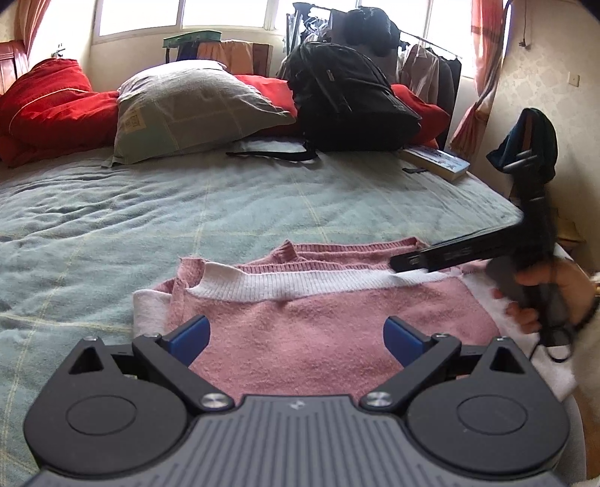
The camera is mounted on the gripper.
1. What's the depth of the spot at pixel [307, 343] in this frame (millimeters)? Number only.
201
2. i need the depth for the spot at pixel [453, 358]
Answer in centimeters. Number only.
7.7
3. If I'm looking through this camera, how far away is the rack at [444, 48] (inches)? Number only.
62.1
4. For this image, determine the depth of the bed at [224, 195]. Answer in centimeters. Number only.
43.1
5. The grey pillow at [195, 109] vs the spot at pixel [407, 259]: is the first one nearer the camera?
no
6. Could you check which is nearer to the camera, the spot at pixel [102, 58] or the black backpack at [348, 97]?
black backpack at [348, 97]
